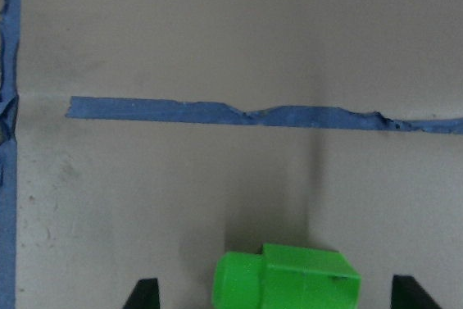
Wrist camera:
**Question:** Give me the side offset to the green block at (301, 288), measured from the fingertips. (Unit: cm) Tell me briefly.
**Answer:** Just about 1.1 centimeters right.

